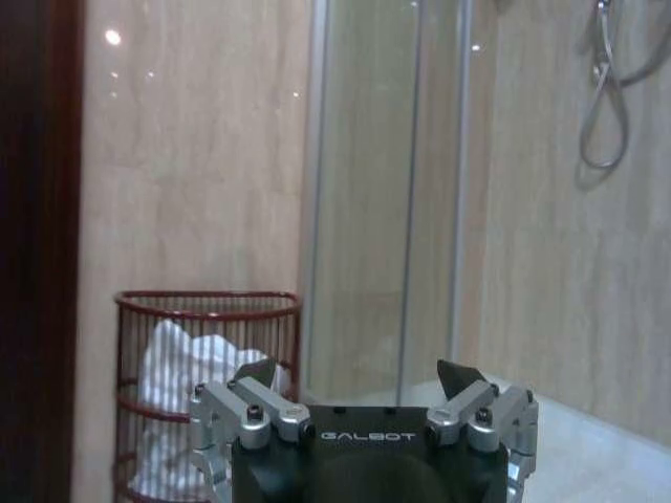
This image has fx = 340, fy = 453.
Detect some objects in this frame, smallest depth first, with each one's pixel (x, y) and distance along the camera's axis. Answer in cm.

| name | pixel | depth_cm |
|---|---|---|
| brown wire laundry basket | [170, 343] | 61.8 |
| white towel | [174, 362] | 62.0 |
| glass shower door | [377, 264] | 73.2 |
| metal shower hose | [606, 21] | 113.4 |

